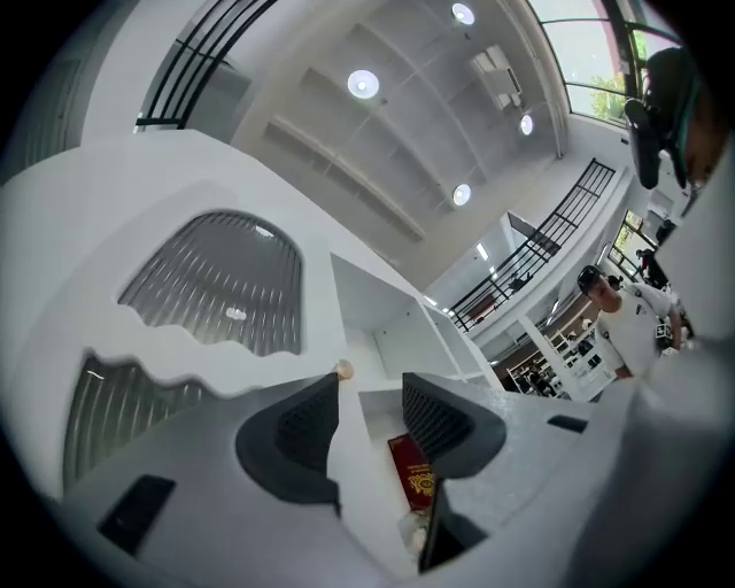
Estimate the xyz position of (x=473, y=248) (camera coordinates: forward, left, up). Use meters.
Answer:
(5.197, -3.405, 1.409)

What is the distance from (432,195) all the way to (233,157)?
503.9cm

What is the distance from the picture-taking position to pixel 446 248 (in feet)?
18.091

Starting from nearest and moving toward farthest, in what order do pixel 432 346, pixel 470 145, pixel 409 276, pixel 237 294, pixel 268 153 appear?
1. pixel 237 294
2. pixel 432 346
3. pixel 268 153
4. pixel 470 145
5. pixel 409 276

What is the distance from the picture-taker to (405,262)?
6.268 metres

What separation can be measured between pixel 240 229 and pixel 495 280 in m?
5.679

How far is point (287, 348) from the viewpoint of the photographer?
0.152 metres

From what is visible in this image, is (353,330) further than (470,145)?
No

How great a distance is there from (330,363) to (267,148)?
4873mm

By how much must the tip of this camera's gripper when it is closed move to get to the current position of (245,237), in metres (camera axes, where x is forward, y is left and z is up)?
(0.107, 0.193, 0.133)

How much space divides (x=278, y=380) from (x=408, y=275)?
20.337ft

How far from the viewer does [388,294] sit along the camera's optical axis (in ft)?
1.856

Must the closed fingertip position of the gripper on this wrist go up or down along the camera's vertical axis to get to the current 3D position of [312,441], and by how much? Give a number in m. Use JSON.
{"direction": "down", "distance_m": 0.026}

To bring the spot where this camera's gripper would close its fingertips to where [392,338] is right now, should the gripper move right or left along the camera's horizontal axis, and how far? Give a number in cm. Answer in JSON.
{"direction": "right", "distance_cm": 7.2}

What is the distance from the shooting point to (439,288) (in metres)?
6.051

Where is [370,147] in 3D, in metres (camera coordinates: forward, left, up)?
(3.463, 0.019, 3.445)

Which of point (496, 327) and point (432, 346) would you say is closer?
point (432, 346)

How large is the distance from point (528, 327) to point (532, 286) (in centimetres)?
94.9

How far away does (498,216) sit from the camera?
4.522m

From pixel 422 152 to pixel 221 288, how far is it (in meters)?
5.285

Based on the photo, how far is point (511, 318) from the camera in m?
3.387

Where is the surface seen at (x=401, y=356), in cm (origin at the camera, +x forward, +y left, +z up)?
(58.6, -10.7, -23.2)

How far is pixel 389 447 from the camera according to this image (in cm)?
37.5

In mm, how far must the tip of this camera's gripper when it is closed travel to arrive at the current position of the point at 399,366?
521

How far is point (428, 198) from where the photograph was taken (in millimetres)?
4707

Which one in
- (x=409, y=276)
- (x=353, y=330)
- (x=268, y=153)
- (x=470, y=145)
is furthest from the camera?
(x=409, y=276)

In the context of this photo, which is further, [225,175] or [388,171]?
[388,171]
